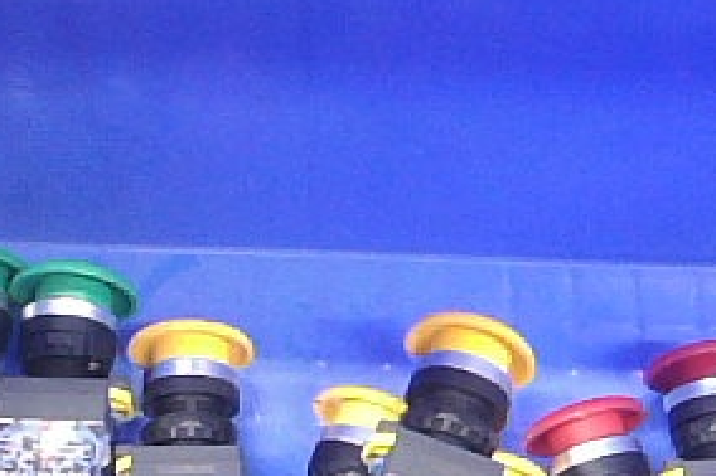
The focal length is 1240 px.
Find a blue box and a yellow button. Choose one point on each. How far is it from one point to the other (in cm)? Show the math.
Blue box: at (626, 86), depth: about 35.3 cm
Yellow button: at (177, 338), depth: about 37.1 cm
Difference in the image plane: about 14.9 cm
Depth difference = 37.1 - 35.3 = 1.8 cm
Straight-line distance = sqrt(difference in the image plane^2 + depth difference^2) = sqrt(14.9^2 + 1.8^2) = 15.0 cm
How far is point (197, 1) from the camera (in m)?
0.326
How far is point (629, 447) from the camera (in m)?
0.362
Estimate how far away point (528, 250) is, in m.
0.424
